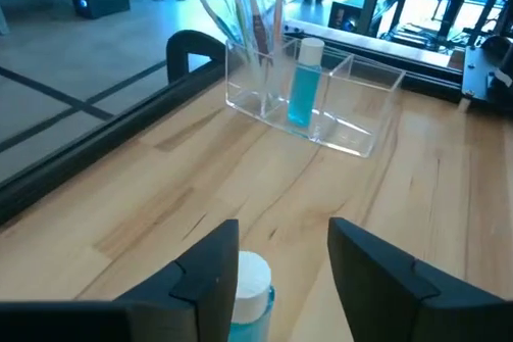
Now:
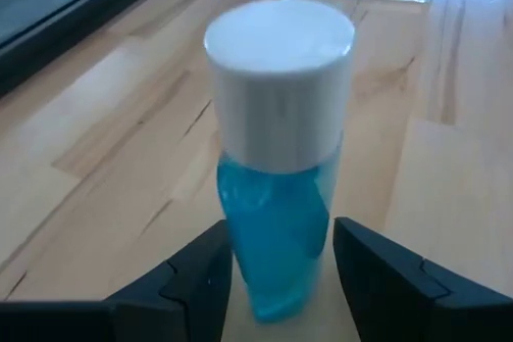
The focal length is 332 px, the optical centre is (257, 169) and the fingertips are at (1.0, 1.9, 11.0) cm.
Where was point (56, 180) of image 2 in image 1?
[95, 258]
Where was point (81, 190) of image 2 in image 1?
[109, 271]
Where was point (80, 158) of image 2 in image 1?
[111, 245]
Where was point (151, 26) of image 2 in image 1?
[172, 141]
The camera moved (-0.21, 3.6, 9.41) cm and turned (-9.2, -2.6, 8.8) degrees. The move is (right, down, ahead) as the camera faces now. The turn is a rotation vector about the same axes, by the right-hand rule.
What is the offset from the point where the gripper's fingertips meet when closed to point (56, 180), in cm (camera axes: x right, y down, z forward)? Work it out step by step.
Match in image 1: (95, 258)
Lens distortion: small
Corrected for the turn = (95, 258) rotated by (9.2, 2.6, -8.8) degrees = (129, 223)
Parallax in x = 129 - 56 = 73 px
Pixels from centre = 129 - 257 = -128 px
Depth = (focal length * move right - pixels from centre * move ahead) / parallax = (332 * (-0.21) - (-128) * 9.41) / 73 = (-69.72 - (-1204.48)) / 73 = 1134.76 / 73 = 15.5 cm
Right of the camera = (x - centre x) * depth / focal length = (56 - 257) * 15.5 / 332 = -9.4 cm
Down from the camera = (y - centre y) * depth / focal length = (180 - 169) * 15.5 / 332 = 0.5 cm
Offset = (right, down, depth) - fingertips = (-9.4, 0.5, 15.5) - (1.0, 1.9, 11.0) = (-10.4, -1.4, 4.5) cm
Between the fingers? no
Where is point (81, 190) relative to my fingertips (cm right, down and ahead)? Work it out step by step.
Match in image 1: (109, 271)
Lens distortion: small
Corrected for the turn = (109, 271) rotated by (9.2, 2.6, -8.8) degrees = (144, 233)
Parallax in x = 144 - 81 = 63 px
Pixels from centre = 144 - 257 = -113 px
Depth = (focal length * move right - pixels from centre * move ahead) / parallax = (332 * (-0.21) - (-113) * 9.41) / 63 = (-69.72 - (-1063.33)) / 63 = 993.61 / 63 = 15.8 cm
Right of the camera = (x - centre x) * depth / focal length = (81 - 257) * 15.8 / 332 = -8.4 cm
Down from the camera = (y - centre y) * depth / focal length = (190 - 169) * 15.8 / 332 = 1.0 cm
Offset = (right, down, depth) - fingertips = (-8.4, 1.0, 15.8) - (1.0, 1.9, 11.0) = (-9.4, -0.9, 4.8) cm
Between the fingers? no
